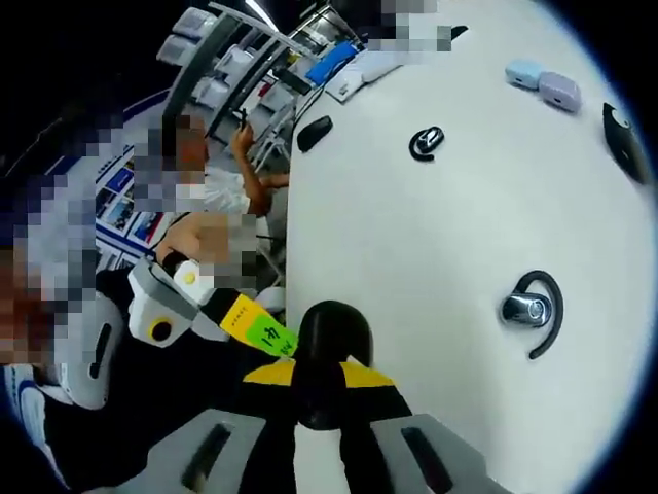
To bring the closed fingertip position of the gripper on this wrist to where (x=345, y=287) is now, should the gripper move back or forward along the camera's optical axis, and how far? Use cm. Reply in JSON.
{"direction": "forward", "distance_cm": 7.3}

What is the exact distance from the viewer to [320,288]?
229 millimetres

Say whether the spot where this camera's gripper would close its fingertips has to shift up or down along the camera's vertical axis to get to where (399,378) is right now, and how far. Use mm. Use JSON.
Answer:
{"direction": "down", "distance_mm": 26}

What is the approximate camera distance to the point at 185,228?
0.176 meters

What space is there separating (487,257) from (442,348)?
0.215 feet

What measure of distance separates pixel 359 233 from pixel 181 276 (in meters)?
0.165

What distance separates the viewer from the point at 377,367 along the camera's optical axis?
0.143 meters

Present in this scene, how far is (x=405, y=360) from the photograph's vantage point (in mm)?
130

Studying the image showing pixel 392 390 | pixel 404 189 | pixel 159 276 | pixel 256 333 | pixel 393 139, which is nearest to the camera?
pixel 392 390

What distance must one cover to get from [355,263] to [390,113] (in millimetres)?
231

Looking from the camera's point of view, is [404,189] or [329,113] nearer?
[404,189]

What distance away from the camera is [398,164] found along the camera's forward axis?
20.6 cm

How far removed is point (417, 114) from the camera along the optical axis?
0.679 ft

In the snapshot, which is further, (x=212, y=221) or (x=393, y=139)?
(x=393, y=139)

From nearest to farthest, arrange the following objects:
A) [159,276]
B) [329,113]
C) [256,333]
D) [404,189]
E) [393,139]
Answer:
[256,333], [159,276], [404,189], [393,139], [329,113]

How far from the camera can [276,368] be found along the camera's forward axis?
0.091 m

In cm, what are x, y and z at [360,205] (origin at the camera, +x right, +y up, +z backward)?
(4.3, 6.0, -22.9)

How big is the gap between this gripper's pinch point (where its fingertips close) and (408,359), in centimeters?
5.0

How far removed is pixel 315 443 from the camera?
5.82 inches

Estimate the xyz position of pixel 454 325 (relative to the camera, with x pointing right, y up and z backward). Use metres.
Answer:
(0.084, -0.041, -0.114)

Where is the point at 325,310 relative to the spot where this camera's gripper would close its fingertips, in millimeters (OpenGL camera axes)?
(-9, 23, -12)

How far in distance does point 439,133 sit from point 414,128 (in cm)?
5.4

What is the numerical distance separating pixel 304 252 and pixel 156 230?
4.882 feet

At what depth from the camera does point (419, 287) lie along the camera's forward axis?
14.4cm

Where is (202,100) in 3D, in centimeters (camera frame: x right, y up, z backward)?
(-115.0, 154.5, -143.5)

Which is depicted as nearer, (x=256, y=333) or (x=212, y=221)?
(x=256, y=333)

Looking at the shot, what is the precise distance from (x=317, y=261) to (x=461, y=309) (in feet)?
0.548
